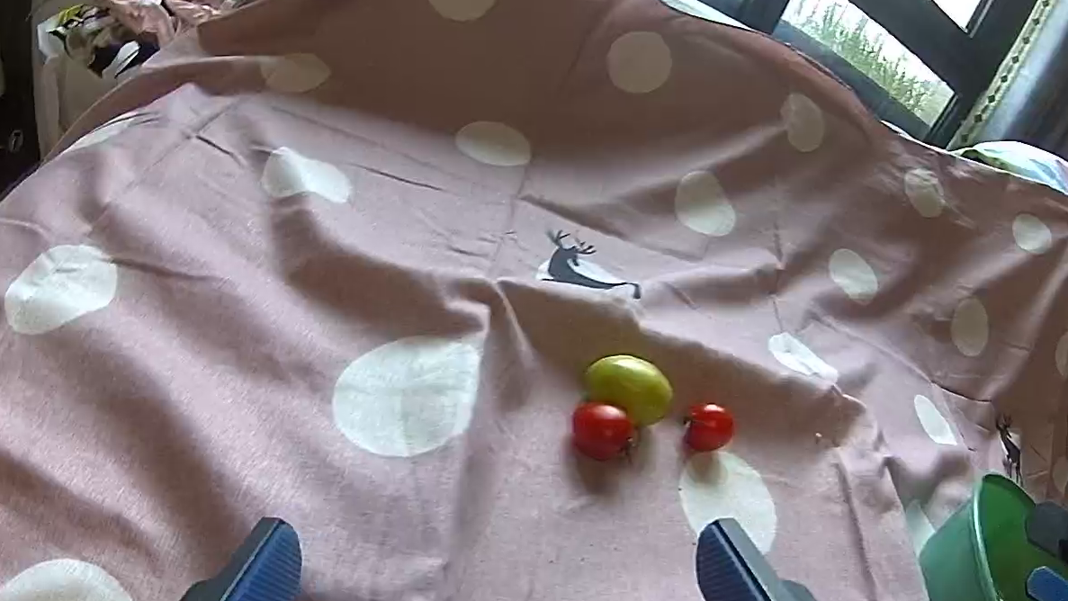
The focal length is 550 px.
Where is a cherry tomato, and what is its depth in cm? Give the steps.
Pixel: (600, 427)
Opposite edges: (572, 430), (634, 430)
Apparent size = 634 - 572 = 62 px
Actual size ~ 3.0 cm
Distance = focal length * actual size / apparent size = 550 * 3.0 / 62 = 26.6 cm
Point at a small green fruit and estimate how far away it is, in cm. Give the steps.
Pixel: (630, 383)
Opposite edges: (591, 365), (669, 408)
Apparent size = sqrt((669 - 591)**2 + (408 - 365)**2) = 89 px
Actual size ~ 4.7 cm
Distance = focal length * actual size / apparent size = 550 * 4.7 / 89 = 29.0 cm
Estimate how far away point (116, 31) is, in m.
0.36
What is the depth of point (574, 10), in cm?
44.6
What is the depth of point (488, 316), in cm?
26.4
